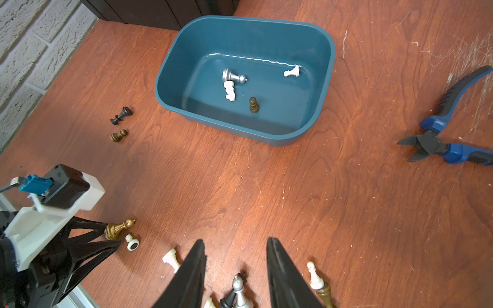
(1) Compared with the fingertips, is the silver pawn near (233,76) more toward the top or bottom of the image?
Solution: The silver pawn near (233,76) is nearer the top of the image than the fingertips.
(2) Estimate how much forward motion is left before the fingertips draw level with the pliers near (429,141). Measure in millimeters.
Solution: Roughly 129 mm ahead of the tips.
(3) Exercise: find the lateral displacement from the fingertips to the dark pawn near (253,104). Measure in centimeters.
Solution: Just about 2.1 cm right.
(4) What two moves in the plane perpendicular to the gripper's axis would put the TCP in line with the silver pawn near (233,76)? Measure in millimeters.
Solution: The gripper should go 13 mm left and 64 mm up.
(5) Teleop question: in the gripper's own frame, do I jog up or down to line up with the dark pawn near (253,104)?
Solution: To aim directly at the dark pawn near (253,104), the end effector must shift, in its own frame, up.
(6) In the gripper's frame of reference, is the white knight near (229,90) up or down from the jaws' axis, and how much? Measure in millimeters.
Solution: You'd move 43 mm up.
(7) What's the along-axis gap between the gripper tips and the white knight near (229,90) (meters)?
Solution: Approximately 0.247 m.
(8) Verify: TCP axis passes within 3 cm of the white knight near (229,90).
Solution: no
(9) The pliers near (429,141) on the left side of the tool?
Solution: no
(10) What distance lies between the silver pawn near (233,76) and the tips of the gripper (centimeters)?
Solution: Distance is 26.9 cm.
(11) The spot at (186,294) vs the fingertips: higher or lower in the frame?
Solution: The spot at (186,294) is lower in the frame.
